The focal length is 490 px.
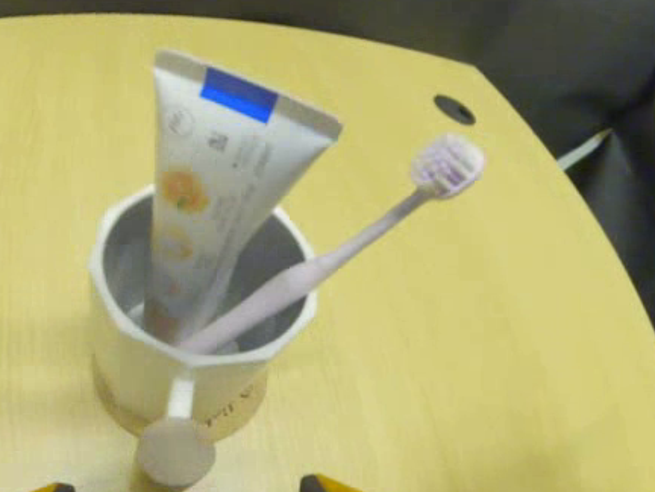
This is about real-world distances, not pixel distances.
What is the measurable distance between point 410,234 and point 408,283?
0.181 feet

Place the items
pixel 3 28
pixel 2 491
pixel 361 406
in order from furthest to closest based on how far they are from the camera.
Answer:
pixel 3 28
pixel 361 406
pixel 2 491

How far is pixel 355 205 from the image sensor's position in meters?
0.395

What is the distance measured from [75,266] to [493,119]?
56.7 centimetres

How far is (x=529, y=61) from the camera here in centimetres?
65.2

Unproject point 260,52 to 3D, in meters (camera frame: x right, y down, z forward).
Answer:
(-0.062, -0.248, 0.505)

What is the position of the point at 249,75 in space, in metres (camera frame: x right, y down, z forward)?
(-0.070, -0.200, 0.468)

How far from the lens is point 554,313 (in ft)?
1.373

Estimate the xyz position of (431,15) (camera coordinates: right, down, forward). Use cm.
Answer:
(16.1, -34.8, 58.2)

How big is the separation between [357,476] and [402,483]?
0.107ft

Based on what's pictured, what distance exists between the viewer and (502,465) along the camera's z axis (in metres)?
0.298

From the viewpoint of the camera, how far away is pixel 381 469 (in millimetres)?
261

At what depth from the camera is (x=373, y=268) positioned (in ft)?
1.176

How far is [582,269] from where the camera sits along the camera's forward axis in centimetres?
49.0

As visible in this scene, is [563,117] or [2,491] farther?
[563,117]

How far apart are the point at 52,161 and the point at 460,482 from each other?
1.255 ft

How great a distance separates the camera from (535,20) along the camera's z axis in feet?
1.913

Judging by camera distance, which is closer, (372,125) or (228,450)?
(228,450)

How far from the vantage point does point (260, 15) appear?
542mm

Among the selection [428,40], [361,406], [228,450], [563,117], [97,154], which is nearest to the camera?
[228,450]

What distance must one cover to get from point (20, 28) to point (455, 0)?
1.746ft

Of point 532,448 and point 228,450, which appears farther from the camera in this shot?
point 532,448

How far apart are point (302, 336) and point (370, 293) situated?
0.226ft
